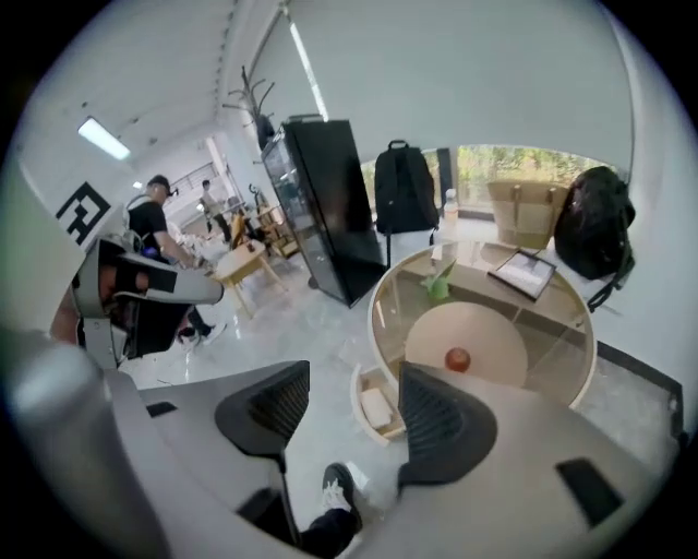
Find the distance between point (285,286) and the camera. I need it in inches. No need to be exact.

about 61 in

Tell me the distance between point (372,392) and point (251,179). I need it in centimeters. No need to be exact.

about 369 cm

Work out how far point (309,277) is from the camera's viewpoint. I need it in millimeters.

about 1663 mm

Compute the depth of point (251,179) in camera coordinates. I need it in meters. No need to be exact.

about 2.58 m

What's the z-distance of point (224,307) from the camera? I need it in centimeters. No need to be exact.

about 174 cm

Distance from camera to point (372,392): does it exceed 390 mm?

yes

